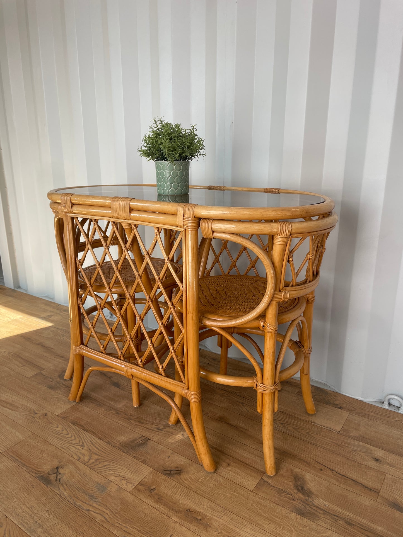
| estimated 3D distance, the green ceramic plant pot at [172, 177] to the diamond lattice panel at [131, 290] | 37 centimetres |
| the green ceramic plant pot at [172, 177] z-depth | 172 centimetres |
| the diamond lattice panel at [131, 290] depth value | 167 centimetres |
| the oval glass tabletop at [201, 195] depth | 175 centimetres |
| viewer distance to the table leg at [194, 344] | 154 centimetres |
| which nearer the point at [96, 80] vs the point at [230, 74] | the point at [230, 74] |
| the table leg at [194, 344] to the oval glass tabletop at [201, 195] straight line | 49 centimetres |
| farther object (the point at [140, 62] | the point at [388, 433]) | the point at [140, 62] |
